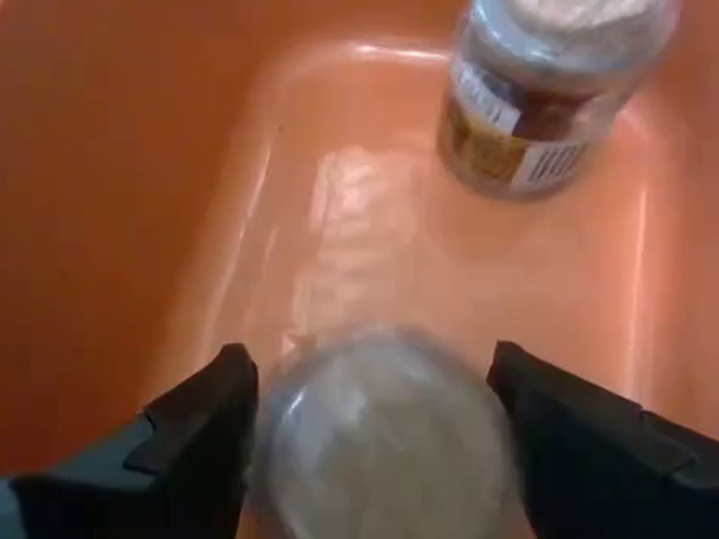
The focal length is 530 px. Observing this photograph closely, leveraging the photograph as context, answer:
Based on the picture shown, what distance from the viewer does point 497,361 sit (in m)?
0.10

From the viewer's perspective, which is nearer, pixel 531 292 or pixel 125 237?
pixel 125 237

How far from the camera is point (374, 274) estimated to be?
0.15 meters

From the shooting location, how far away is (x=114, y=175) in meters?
0.11

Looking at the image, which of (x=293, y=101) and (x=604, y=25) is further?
(x=293, y=101)

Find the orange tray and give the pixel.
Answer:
(44,227)

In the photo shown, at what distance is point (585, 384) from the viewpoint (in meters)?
0.09

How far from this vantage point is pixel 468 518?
3.54 inches

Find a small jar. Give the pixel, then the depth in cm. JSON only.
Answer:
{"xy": [382, 445], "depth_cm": 9.4}

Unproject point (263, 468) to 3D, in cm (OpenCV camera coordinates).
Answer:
(-1.8, 3.7, 9.4)

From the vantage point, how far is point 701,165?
5.69 inches

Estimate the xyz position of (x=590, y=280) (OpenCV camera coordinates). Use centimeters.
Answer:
(6.4, 0.3, 15.0)

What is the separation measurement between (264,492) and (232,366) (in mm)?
24

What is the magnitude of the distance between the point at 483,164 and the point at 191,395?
0.10 metres

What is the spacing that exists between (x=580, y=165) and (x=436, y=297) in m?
0.06

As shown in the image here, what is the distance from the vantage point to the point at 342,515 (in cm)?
9.0

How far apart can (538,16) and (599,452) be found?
86 millimetres

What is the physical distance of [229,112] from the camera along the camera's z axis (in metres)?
0.16

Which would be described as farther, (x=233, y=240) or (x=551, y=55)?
(x=233, y=240)
